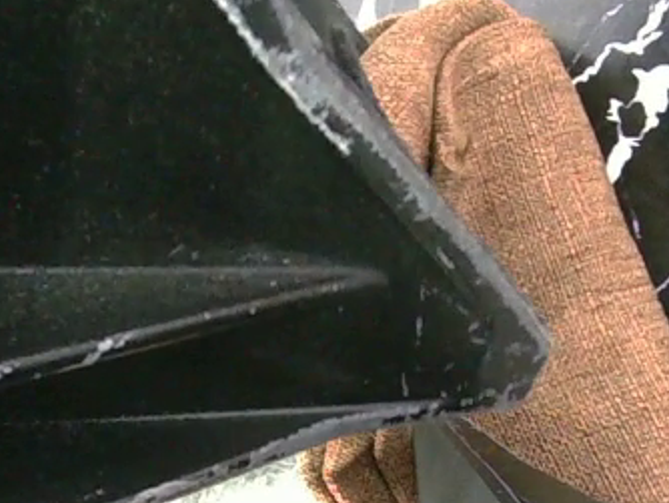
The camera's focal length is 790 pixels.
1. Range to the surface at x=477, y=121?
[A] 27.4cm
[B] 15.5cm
[B] 15.5cm
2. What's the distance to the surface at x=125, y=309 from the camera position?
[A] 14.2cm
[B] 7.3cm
[B] 7.3cm
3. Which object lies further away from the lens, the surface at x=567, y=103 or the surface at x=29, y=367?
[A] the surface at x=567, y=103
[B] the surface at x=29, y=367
[A] the surface at x=567, y=103
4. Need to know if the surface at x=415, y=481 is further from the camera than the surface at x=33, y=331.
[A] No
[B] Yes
[B] Yes
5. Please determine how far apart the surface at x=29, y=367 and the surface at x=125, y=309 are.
1.0cm
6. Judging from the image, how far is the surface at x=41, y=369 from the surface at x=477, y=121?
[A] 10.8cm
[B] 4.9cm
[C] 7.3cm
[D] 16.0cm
[A] 10.8cm
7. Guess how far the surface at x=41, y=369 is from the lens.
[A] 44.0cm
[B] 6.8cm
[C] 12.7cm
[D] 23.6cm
[B] 6.8cm
